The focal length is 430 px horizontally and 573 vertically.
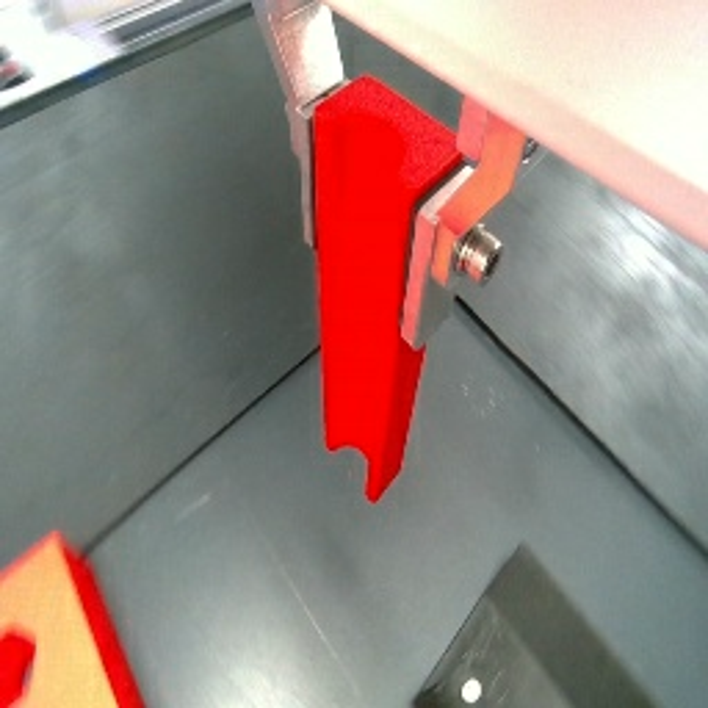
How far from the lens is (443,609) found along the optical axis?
0.313 meters

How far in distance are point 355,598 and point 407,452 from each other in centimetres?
10.0

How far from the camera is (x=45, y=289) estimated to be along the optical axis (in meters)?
0.288

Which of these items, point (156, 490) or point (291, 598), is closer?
point (291, 598)

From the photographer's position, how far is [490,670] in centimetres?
29.1

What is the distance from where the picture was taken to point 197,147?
13.01 inches

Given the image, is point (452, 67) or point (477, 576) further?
point (477, 576)

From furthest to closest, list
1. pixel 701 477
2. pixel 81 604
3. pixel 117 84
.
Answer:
pixel 701 477 > pixel 117 84 > pixel 81 604

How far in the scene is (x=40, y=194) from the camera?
0.282 metres

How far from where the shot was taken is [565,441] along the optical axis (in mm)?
376

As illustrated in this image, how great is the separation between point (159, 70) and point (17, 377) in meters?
0.188

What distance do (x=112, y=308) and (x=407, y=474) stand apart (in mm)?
245

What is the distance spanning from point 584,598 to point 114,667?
32.4 cm

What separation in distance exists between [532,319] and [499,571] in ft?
0.565

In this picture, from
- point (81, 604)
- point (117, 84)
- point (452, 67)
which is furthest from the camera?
point (117, 84)

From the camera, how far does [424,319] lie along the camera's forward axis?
149 millimetres

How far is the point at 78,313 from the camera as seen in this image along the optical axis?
0.980ft

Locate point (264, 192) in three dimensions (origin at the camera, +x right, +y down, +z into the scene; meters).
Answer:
(-0.068, -0.103, 0.361)

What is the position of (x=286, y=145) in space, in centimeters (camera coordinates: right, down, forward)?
(-5.1, -13.5, 36.7)

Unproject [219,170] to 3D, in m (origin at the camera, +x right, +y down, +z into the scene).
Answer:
(-0.099, -0.111, 0.340)

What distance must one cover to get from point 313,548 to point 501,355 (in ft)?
0.729

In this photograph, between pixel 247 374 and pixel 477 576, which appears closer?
pixel 477 576

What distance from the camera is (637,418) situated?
0.352m
